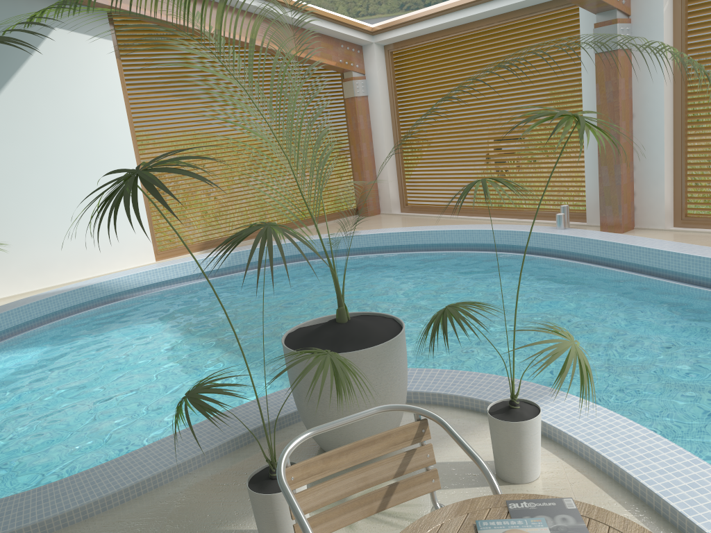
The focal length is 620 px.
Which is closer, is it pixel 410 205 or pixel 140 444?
pixel 140 444

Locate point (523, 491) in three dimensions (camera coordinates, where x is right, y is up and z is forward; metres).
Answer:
(0.76, -1.02, 2.80)

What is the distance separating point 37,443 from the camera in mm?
4462

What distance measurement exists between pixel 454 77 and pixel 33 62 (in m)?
6.27

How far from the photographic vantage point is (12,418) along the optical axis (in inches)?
195

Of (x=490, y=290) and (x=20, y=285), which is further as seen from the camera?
(x=20, y=285)

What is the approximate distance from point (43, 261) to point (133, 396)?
4348 mm

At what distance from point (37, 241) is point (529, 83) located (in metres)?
7.36

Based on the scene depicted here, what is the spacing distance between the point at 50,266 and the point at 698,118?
28.3ft

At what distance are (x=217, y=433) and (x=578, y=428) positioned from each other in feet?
6.47

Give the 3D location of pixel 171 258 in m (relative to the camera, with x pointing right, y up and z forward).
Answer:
(-2.86, 0.12, 9.60)

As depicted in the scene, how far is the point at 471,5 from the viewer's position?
8975 mm

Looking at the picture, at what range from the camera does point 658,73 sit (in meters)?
7.17

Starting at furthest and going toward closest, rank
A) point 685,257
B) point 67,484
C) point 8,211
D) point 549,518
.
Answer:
point 8,211 > point 685,257 > point 67,484 > point 549,518

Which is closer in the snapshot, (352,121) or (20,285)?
(20,285)

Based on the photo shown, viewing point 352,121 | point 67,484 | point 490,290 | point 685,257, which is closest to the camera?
point 67,484

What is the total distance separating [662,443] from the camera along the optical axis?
290cm

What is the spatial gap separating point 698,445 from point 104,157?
26.7 ft

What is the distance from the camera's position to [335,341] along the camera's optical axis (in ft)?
10.2

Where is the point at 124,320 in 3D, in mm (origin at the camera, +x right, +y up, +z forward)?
(-2784, -657, 7425)

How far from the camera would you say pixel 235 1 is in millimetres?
9187

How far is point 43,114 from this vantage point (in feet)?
27.2

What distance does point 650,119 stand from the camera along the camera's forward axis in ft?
24.2
